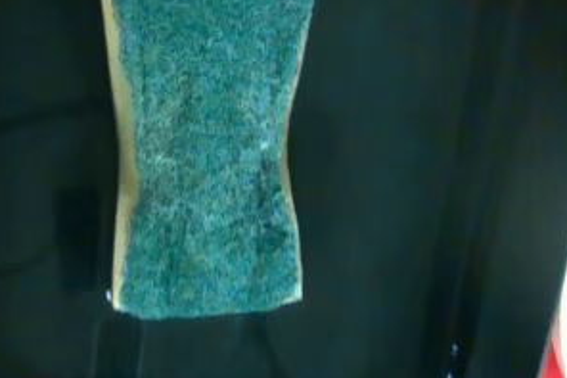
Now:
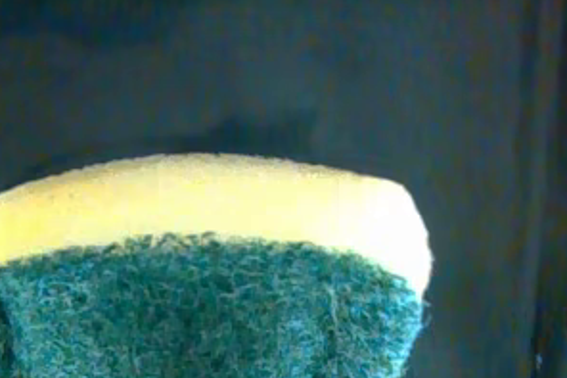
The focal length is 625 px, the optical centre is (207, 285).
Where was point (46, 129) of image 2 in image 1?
out of view
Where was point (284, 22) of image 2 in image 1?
out of view
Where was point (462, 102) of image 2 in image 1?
out of view
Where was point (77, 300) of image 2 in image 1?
moved
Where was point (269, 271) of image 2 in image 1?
moved
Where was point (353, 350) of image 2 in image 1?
moved
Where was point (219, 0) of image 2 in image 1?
out of view
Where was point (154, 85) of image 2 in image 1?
out of view
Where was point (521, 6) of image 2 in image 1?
out of view
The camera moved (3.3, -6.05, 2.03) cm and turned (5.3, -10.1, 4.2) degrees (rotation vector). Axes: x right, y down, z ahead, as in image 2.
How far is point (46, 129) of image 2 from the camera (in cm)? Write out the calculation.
Match in image 1: out of view, so can't triangulate
Depth by eye ≈ 15.9 cm
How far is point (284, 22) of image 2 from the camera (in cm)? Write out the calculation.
Match in image 1: out of view, so can't triangulate
Depth by eye ≈ 15.1 cm
